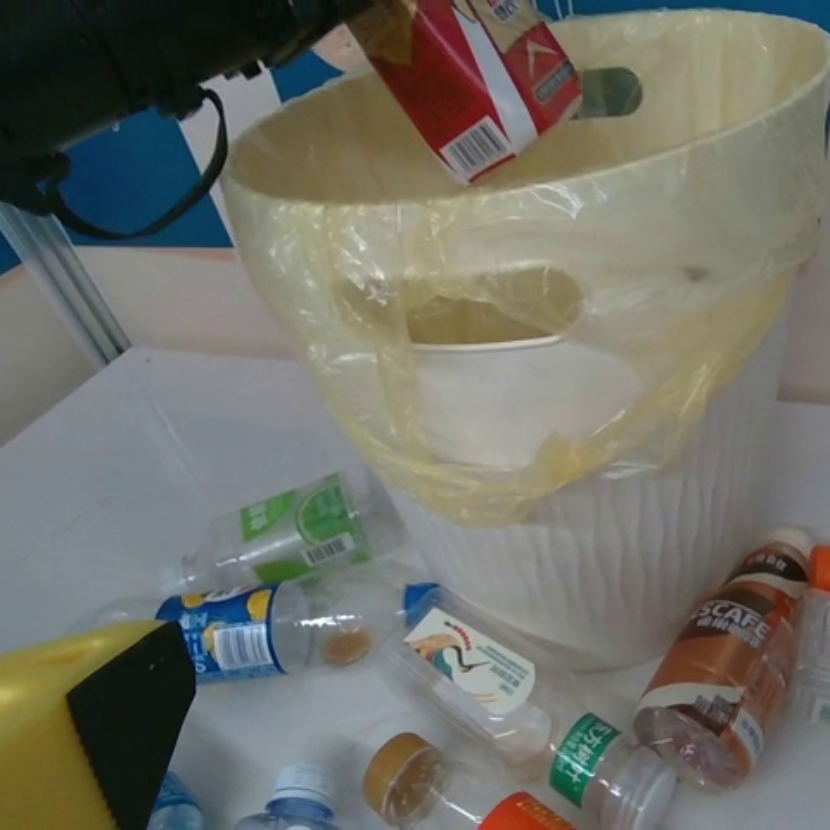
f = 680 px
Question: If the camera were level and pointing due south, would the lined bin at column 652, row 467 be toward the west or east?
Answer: West

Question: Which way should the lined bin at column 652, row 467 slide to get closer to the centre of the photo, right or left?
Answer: Left

